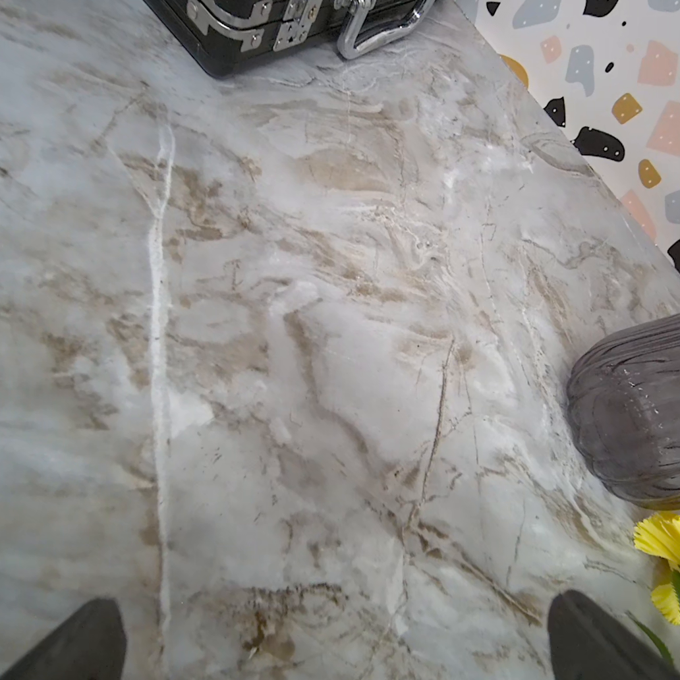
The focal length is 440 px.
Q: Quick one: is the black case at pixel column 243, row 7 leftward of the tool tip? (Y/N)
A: Y
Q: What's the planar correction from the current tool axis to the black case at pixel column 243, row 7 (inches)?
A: You'd move 1.6 in to the left and 5.2 in up.
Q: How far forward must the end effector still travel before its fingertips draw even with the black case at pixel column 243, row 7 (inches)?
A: Roughly 7.4 in ahead of the tips.
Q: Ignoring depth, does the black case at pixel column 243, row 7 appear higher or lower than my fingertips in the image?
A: The black case at pixel column 243, row 7 is higher in the image.
